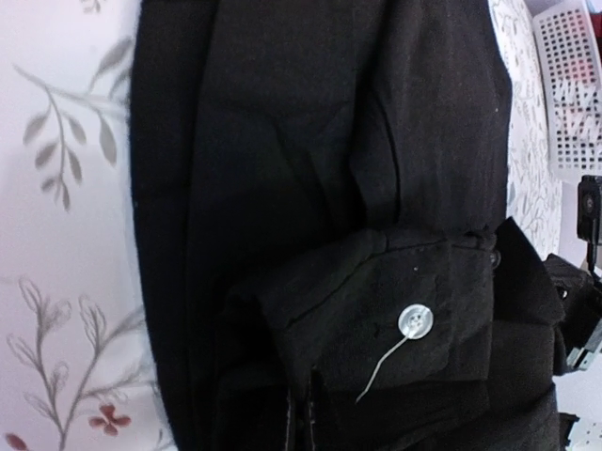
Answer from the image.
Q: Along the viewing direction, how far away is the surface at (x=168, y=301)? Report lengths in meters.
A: about 0.083 m
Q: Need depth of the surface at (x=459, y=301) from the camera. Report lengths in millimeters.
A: about 118 mm
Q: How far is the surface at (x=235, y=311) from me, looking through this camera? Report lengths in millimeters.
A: about 92 mm
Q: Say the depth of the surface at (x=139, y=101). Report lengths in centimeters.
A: about 7.3 cm
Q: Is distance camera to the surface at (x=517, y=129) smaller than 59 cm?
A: yes
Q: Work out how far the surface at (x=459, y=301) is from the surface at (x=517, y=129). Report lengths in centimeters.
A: about 25.1 cm
